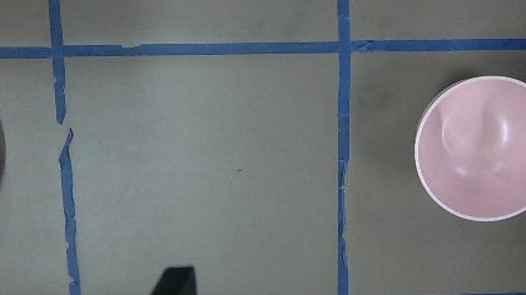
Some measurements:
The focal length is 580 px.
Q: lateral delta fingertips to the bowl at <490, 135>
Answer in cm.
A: Right 12.9cm
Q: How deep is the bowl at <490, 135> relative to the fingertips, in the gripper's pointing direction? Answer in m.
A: 0.352m
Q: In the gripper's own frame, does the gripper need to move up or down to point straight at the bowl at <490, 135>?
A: Down
